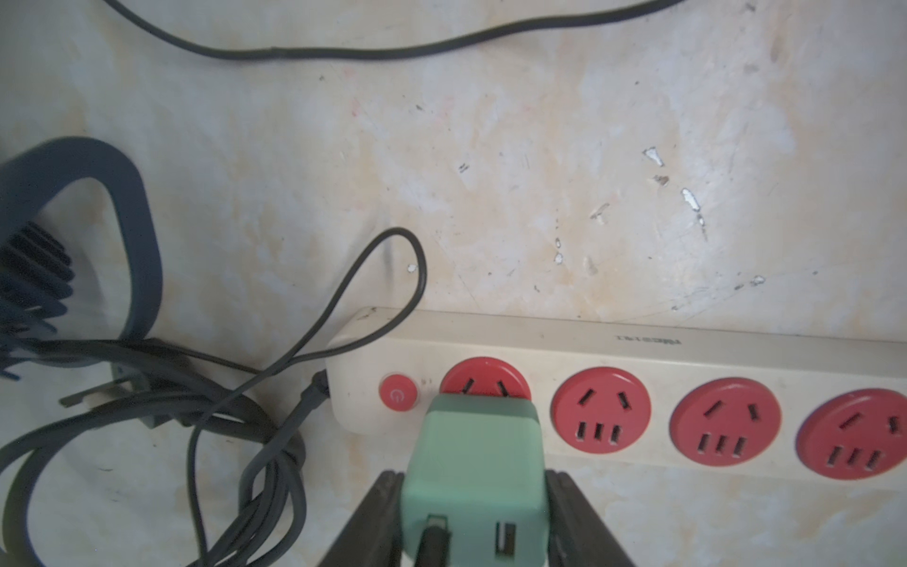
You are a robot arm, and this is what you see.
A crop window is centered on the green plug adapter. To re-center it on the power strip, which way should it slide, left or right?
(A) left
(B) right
B
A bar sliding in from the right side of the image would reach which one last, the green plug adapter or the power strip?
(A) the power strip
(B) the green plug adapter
B
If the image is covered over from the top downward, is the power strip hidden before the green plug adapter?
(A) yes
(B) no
A
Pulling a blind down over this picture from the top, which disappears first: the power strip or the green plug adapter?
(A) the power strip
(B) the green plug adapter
A
